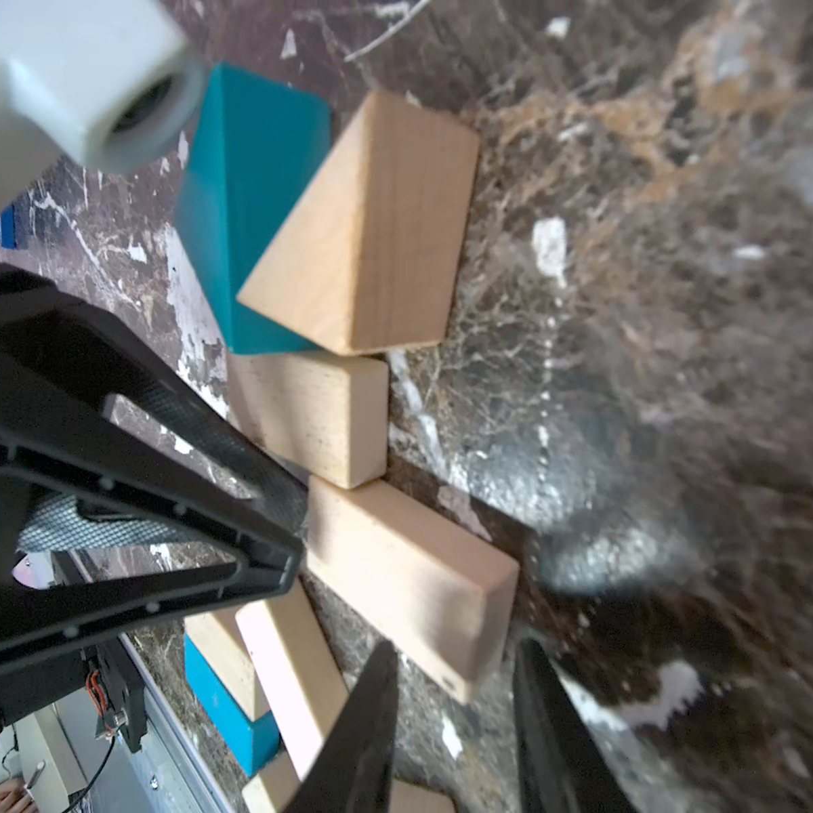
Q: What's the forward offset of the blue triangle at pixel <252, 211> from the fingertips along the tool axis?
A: Approximately 5.0 centimeters
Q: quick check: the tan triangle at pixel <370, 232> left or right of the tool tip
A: Left
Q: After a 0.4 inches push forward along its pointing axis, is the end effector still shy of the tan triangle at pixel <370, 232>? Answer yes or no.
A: Yes
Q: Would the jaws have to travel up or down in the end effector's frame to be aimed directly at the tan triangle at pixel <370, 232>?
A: Up
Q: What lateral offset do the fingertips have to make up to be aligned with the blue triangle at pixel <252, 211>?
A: Left by 4.7 centimeters
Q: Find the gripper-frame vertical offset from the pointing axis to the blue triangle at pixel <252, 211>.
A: Up by 7.9 centimeters
